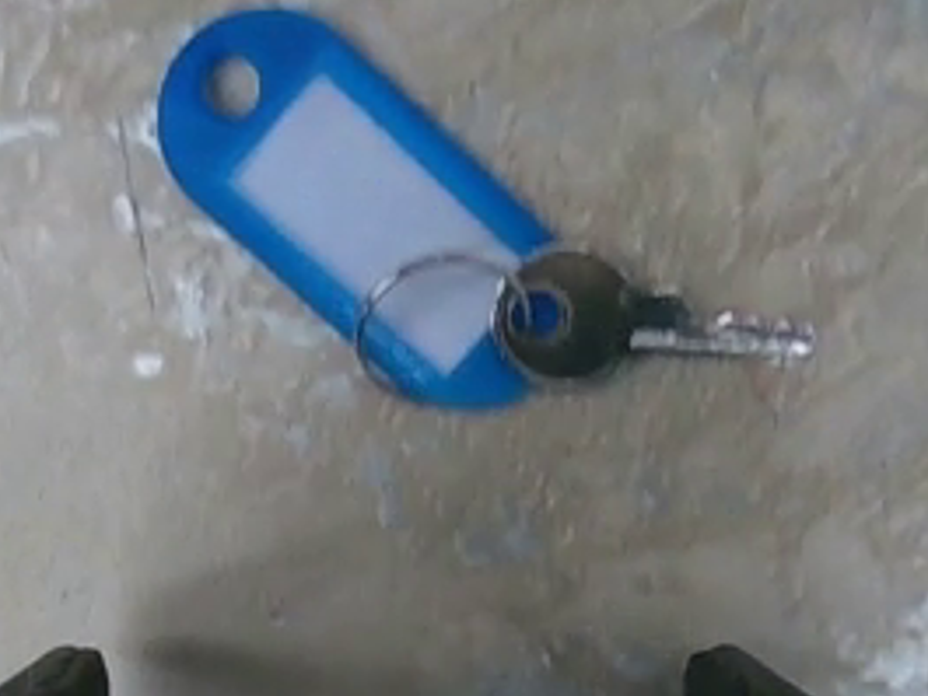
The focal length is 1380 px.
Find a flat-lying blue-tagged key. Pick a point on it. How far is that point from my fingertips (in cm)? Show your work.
Where the fingertips would meet: pixel (394, 678), depth ≈ 15.0 cm
Flat-lying blue-tagged key: pixel (316, 162), depth ≈ 13.8 cm
Forward = object depth − fingertip depth = 13.8 − 15.0 = -1.2 cm
Right of the fingertips ≈ -0.8 cm
Down from the fingertips ≈ -5.3 cm
Total distance = √(forward² + right² + down²) = √((-1.2)² + (-0.8)² + (-5.3)²) = 5.5 cm
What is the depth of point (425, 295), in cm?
14.0
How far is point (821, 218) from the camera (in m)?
0.137
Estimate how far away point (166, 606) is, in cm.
15.7
